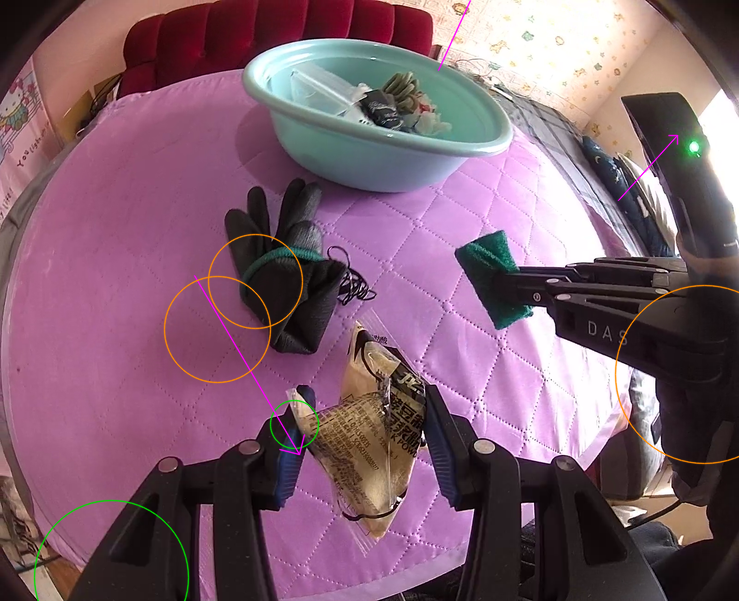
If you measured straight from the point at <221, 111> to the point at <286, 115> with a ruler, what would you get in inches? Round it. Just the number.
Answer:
9
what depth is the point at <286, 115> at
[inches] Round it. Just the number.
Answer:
6
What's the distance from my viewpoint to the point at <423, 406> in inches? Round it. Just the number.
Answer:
4
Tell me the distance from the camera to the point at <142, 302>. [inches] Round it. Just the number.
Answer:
7
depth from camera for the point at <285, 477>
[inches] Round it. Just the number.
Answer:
3
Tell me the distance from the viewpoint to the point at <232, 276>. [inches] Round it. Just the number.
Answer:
8
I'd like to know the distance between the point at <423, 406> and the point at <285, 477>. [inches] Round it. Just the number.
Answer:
2
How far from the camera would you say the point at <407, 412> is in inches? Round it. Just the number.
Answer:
4
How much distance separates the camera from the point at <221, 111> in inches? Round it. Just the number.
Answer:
10
